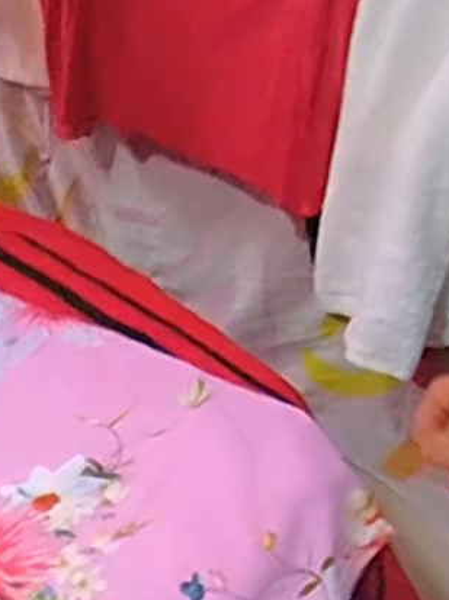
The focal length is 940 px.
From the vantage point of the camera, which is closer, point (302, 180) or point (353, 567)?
point (353, 567)

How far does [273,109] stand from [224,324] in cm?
31.1

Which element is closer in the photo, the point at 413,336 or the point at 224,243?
the point at 413,336

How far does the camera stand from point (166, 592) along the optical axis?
53.8cm

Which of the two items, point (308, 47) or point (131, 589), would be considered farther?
point (308, 47)

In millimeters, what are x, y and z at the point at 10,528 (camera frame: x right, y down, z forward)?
(-127, 135, 559)

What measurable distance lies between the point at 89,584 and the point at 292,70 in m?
0.503

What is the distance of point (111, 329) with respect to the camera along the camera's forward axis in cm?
67.0

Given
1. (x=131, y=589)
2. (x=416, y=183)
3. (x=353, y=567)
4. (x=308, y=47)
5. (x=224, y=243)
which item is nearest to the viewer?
(x=131, y=589)

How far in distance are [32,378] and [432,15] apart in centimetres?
38.1

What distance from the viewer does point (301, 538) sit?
580 mm

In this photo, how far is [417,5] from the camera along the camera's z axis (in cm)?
68.4

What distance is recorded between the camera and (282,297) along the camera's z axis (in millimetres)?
1054

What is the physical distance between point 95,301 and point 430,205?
265 mm

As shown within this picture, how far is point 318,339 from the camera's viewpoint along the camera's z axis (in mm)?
1058

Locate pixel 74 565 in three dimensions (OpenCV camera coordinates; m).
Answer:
(-0.086, 0.154, 0.545)

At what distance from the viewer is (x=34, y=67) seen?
112.0 cm

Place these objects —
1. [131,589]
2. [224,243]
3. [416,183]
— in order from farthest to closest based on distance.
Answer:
[224,243]
[416,183]
[131,589]

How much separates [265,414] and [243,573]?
0.357ft

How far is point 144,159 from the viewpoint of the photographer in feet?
3.558

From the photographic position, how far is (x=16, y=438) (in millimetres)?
604

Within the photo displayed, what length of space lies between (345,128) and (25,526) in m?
0.430

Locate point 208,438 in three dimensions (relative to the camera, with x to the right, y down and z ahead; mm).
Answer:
(-10, 88, 602)
